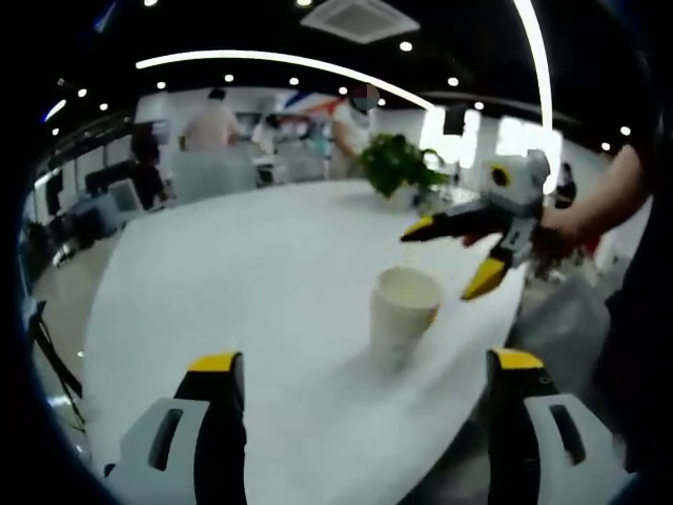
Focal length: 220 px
Between the plain white paper cup seen at [403, 310] and pixel [549, 301], what's closest to the camera? The plain white paper cup seen at [403, 310]
Does pixel [270, 91] fall at a range of less than 900 cm from the camera? Return a boolean. True
pixel [394, 310] or pixel [227, 274] nearer to camera Pixel [394, 310]
What distance is pixel [380, 394] from the camera at? 22.7 cm
Give me the depth of pixel [238, 112]. 361.9 cm
I'd like the distance from the camera to pixel [320, 375]. 24.3 cm
Estimate, in the real 3D scene, the distance from the plain white paper cup seen at [403, 310] to pixel [394, 310]. 0.8 cm
